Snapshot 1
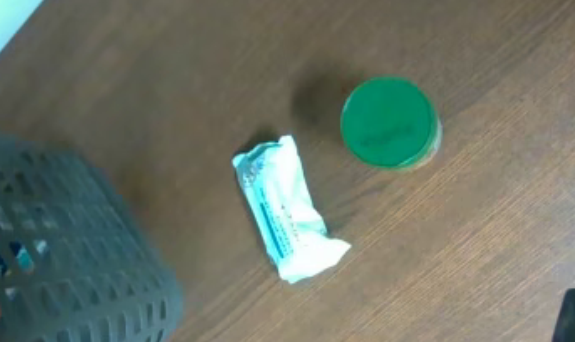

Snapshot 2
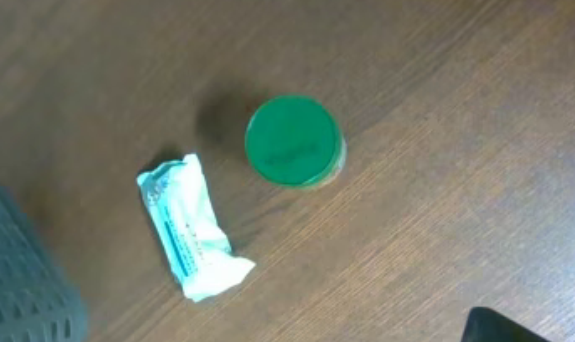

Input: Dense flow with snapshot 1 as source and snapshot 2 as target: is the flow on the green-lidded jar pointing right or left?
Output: left
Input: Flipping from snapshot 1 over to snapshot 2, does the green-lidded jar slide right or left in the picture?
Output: left
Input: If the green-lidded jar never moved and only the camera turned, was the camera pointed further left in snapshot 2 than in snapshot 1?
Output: no
